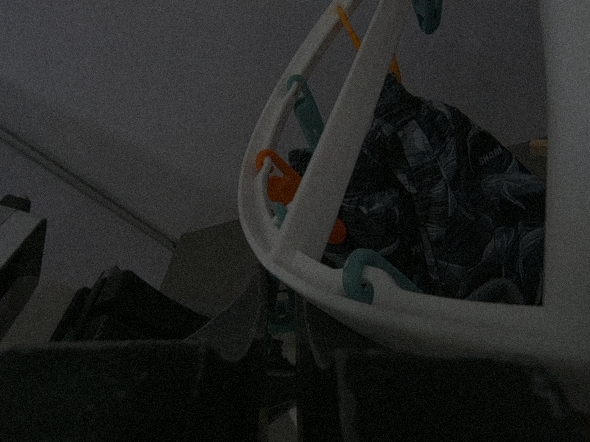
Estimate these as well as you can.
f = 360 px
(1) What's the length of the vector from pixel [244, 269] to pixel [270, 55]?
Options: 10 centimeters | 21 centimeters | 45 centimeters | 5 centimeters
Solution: 45 centimeters
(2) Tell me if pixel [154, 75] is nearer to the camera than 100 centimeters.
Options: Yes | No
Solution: Yes
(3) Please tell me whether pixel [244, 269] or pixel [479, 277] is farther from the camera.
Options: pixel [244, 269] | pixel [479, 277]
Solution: pixel [244, 269]
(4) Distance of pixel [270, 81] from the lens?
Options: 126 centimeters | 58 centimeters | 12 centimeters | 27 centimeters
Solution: 58 centimeters
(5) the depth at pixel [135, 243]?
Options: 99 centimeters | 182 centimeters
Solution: 99 centimeters
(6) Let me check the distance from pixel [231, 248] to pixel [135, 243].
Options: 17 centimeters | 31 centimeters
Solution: 31 centimeters
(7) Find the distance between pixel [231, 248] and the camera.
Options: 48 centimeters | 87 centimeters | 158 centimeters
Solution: 87 centimeters
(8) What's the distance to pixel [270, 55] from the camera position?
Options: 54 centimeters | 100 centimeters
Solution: 54 centimeters
